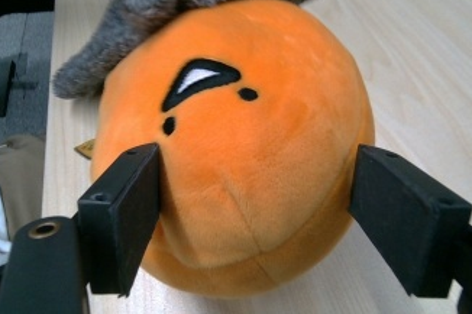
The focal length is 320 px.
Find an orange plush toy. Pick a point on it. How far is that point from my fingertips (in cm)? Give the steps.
Where the fingertips would meet: at (250, 158), depth ≈ 11.2 cm
Orange plush toy: at (238, 90), depth ≈ 9.2 cm
Ahead = object depth − fingertip depth = 9.2 − 11.2 = -2.0 cm
Right of the fingertips ≈ -0.5 cm
Down from the fingertips ≈ -2.1 cm
Distance = √(ahead² + right² + down²) = √((-2.0)² + (-0.5)² + (-2.1)²) = 2.9 cm
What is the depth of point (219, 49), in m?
0.10
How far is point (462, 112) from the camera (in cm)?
20.8
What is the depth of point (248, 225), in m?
0.08
